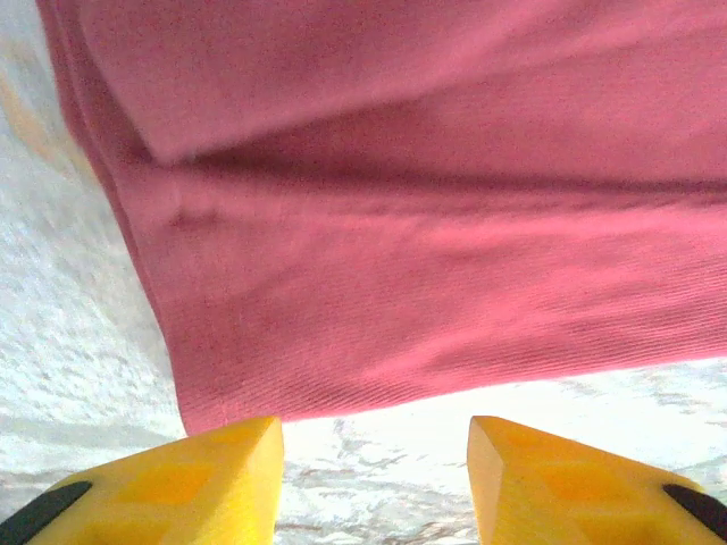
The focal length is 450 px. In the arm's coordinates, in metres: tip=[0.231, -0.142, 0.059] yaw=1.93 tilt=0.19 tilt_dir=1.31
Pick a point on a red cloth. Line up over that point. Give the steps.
Red cloth: at (384, 203)
Going straight down, the gripper lands at: (349, 305)
Offset right in the picture ≈ 0.010 m
Offset up in the picture ≈ 0.033 m
Picture right, in the arm's axes = (cos(yaw), sin(yaw)) = (cos(1.93), sin(1.93)) = (-0.352, 0.936)
Picture up, in the arm's axes = (-sin(yaw), cos(yaw)) = (-0.936, -0.352)
Move = offset right × picture right + offset up × picture up = 0.010 × (-0.352, 0.936) + 0.033 × (-0.936, -0.352) = (-0.034, -0.002) m
New position = tip + move = (0.231, -0.142) + (-0.034, -0.002) = (0.197, -0.144) m
Distance to move = √((-0.034)² + (-0.002)²) = 0.034 m
Lined up to begin with (within 0.02 m)? 0.034 ≥ 0.02, so no
